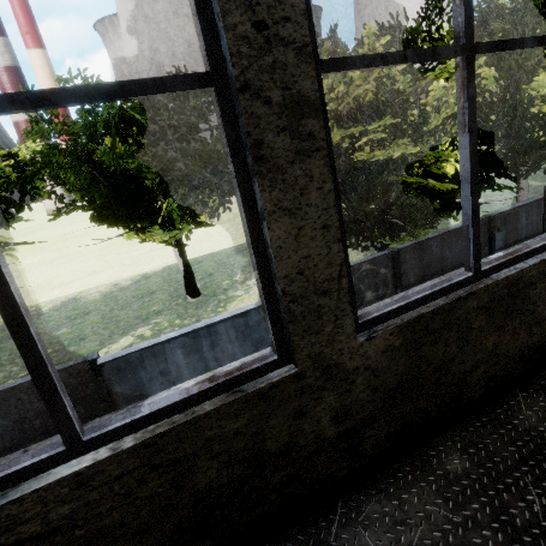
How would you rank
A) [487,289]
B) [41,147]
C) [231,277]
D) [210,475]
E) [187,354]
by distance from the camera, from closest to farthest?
1. [210,475]
2. [487,289]
3. [187,354]
4. [41,147]
5. [231,277]

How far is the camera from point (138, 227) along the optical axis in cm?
1593

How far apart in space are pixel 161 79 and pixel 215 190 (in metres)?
14.6

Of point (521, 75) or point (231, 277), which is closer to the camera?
point (521, 75)

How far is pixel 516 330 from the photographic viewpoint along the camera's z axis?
2445 mm

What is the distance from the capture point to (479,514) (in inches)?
75.3

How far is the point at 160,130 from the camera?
15634 mm

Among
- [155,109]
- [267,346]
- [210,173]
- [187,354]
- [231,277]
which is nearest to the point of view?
[187,354]

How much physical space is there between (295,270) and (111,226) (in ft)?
55.3

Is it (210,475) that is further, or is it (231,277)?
(231,277)

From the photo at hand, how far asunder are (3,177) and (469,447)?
12.1m

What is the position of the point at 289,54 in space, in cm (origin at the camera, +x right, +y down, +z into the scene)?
(7, -86, 148)

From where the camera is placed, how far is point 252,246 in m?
1.70

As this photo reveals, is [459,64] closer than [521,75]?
Yes

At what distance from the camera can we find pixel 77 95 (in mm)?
1349

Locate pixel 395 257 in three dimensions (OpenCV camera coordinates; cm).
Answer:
(259, -33, 783)

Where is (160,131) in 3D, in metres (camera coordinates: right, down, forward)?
(-4.46, -5.72, 15.84)

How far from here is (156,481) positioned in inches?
68.8

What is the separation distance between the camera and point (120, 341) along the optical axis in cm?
1566

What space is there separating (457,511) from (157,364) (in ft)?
17.2

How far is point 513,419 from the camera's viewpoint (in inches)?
93.7

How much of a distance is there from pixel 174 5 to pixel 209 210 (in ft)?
192

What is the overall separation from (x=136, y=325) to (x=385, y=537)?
16076 mm
